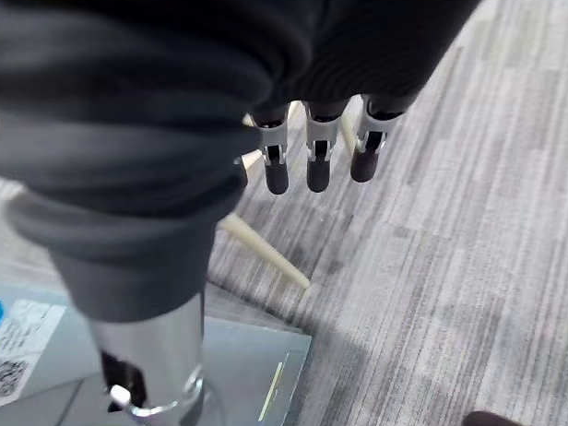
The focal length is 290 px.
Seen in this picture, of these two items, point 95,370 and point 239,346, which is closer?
point 95,370

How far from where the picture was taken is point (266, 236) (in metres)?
0.795

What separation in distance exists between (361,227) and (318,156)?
0.565 meters

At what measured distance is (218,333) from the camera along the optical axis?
341 mm

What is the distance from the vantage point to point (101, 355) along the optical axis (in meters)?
0.076

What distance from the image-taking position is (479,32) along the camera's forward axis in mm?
852

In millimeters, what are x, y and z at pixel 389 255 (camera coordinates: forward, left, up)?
(650, -232, -95)

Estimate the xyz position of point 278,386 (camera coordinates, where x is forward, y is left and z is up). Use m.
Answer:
(0.499, 0.011, -0.307)

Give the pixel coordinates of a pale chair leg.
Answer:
(266,257)

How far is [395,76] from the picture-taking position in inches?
3.22

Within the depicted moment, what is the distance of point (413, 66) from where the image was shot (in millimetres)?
79

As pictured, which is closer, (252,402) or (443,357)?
(252,402)

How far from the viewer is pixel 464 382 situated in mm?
503

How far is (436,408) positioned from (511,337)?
17.7 cm

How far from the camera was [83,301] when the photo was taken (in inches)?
2.54

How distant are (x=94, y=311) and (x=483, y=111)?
2.913ft

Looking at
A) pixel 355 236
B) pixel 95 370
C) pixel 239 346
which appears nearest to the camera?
pixel 95 370

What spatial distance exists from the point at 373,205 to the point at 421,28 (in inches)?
26.96
